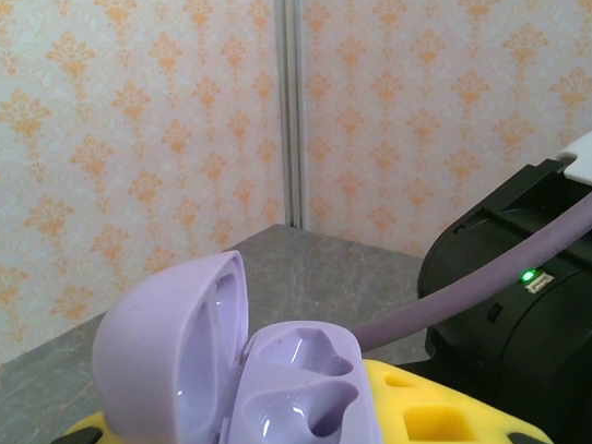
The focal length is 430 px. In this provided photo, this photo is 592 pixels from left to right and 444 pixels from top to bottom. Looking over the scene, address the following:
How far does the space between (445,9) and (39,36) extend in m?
0.564

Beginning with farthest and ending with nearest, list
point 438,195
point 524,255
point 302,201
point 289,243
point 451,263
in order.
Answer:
1. point 302,201
2. point 289,243
3. point 438,195
4. point 451,263
5. point 524,255

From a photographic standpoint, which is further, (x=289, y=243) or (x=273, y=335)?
(x=289, y=243)

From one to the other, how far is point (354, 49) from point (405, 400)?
779 mm

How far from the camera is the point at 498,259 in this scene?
0.358 feet

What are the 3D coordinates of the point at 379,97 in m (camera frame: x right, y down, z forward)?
(0.149, -0.222, 0.767)

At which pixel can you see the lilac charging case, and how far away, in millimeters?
(297, 415), 65 millimeters

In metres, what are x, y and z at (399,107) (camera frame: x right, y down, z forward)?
(0.181, -0.201, 0.752)

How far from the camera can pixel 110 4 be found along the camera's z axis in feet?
1.799

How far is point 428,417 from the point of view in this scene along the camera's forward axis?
6.9 cm

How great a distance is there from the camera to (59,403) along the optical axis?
17.81 inches

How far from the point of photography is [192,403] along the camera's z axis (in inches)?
2.32

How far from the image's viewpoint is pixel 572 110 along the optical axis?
0.605 meters

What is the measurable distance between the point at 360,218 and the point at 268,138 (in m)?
0.246

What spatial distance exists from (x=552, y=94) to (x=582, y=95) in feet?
0.124

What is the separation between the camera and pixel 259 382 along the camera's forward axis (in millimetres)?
68

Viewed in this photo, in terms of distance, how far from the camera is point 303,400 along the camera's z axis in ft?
0.217

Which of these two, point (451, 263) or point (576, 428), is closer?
point (576, 428)
